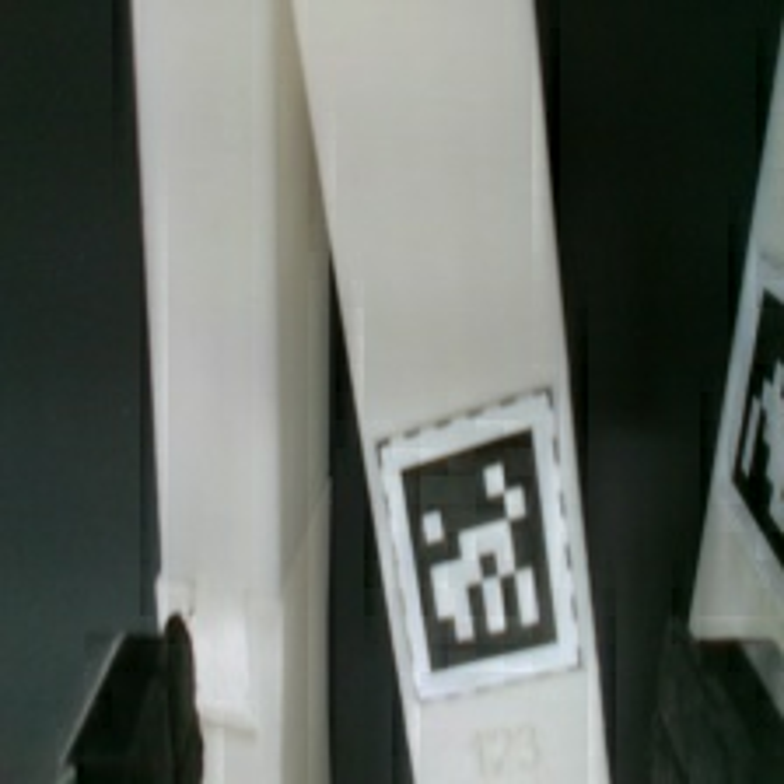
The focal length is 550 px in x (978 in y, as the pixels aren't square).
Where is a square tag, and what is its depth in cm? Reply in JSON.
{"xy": [474, 505], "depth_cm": 8.2}
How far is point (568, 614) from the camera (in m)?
0.083
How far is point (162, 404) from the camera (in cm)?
8.6
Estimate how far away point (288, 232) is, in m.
0.084
